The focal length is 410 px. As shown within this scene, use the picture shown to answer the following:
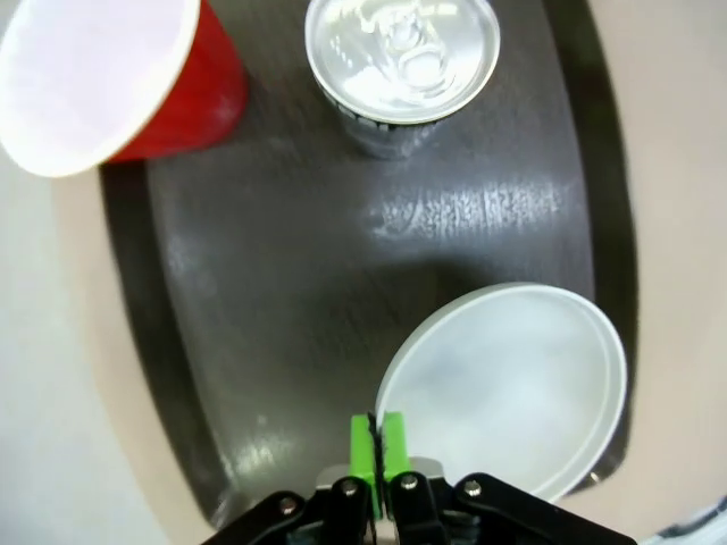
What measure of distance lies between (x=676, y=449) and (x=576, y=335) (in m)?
0.284

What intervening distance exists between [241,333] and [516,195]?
17.2cm

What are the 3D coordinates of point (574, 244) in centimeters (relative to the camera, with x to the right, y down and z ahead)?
(13.3, -2.2, 22.4)

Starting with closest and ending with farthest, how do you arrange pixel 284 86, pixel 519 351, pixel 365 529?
pixel 365 529 < pixel 519 351 < pixel 284 86

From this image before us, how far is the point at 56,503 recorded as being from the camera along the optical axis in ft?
0.792

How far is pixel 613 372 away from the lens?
0.498 feet

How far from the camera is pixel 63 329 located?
0.704ft

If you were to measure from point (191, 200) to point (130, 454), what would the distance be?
17.7cm

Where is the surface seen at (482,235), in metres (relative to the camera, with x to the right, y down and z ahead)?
(0.071, -0.025, 0.219)

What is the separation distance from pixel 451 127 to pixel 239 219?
4.85 inches

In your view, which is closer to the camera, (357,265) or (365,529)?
(365,529)

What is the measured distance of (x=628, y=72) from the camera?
205 mm

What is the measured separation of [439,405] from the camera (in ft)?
0.547

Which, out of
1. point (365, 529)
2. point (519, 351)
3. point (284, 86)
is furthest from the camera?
point (284, 86)

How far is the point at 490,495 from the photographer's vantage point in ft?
0.282

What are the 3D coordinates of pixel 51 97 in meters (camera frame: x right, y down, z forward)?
(-0.093, -0.057, 0.093)

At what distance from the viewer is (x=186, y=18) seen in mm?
83

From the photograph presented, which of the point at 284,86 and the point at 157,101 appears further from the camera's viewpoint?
the point at 284,86

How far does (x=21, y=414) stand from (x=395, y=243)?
29.7 centimetres

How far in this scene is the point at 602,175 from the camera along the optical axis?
217 mm

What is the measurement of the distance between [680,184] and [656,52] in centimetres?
9.7

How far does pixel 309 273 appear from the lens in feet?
0.714
